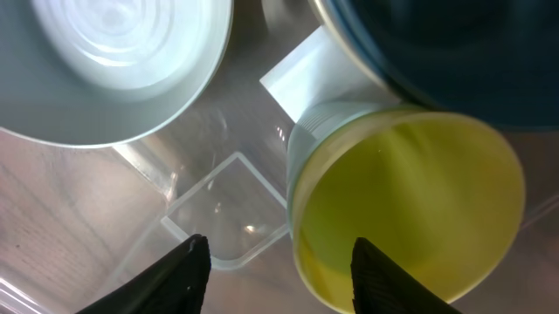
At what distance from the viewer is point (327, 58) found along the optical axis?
0.178 metres

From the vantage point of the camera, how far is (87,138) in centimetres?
13.3

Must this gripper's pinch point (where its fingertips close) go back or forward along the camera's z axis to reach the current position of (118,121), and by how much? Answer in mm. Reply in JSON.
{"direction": "forward", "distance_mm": 51}

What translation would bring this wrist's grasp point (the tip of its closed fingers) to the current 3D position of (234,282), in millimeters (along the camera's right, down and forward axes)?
(-34, 68, 135)

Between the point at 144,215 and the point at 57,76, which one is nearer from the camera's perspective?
the point at 57,76

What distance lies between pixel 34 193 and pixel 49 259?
54 mm

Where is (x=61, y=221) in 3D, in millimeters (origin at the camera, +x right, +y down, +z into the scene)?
(-153, 47, 200)

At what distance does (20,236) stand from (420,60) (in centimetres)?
28.8

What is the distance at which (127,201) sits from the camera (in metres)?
0.199

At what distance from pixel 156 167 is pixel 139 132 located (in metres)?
0.063

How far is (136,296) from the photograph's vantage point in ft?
0.197

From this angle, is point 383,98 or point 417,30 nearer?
point 417,30

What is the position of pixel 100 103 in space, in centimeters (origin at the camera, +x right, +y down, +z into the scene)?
(-9.6, -2.9, 15.3)

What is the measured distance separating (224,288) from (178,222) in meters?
0.070

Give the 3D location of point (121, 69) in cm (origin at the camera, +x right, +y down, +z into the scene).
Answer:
(-8.4, -4.7, 15.2)

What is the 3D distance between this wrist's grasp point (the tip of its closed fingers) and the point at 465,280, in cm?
7.6

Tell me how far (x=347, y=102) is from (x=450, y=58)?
6.1 centimetres

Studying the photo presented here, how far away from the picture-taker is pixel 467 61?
156 millimetres

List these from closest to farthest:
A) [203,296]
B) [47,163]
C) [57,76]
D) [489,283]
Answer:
[203,296], [57,76], [47,163], [489,283]

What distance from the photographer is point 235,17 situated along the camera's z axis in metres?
0.167

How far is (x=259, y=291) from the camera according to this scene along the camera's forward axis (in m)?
0.235

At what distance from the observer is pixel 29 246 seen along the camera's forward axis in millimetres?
203

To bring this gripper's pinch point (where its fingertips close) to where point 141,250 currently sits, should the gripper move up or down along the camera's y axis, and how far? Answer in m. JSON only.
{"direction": "down", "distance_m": 0.037}

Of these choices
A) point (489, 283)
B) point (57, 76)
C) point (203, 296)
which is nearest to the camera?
point (203, 296)

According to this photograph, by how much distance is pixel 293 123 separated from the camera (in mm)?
191

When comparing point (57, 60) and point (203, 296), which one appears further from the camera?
point (57, 60)

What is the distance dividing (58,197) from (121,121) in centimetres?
9.8
